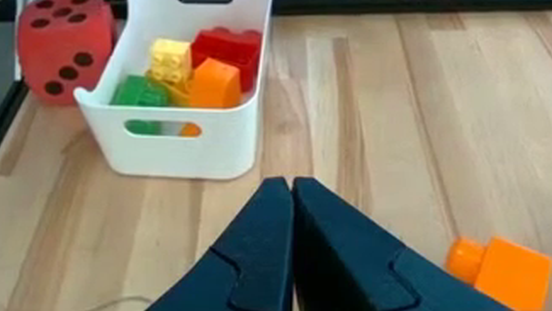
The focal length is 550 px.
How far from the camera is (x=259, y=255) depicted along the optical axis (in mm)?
74

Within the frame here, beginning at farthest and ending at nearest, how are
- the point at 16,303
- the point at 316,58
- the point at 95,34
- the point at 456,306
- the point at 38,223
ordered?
the point at 316,58 → the point at 95,34 → the point at 38,223 → the point at 16,303 → the point at 456,306

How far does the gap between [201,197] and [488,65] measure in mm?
311

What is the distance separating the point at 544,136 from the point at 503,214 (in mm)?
100

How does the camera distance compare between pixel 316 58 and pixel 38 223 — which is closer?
pixel 38 223

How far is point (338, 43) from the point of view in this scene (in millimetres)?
571

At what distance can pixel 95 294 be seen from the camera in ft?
1.23

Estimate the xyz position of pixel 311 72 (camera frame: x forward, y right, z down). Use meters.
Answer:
(0.540, 0.034, -0.082)

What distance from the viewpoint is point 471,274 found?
14.23 inches

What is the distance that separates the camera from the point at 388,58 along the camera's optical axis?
55.4 centimetres

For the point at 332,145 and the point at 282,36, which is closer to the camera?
the point at 332,145

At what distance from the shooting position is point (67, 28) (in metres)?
0.45

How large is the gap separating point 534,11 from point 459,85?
0.17 m

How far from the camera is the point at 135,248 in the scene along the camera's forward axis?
15.72 inches

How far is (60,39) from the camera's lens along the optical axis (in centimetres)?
45.1

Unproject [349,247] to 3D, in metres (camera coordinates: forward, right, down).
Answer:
(0.078, 0.010, 0.012)

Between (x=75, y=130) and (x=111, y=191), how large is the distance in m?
0.09
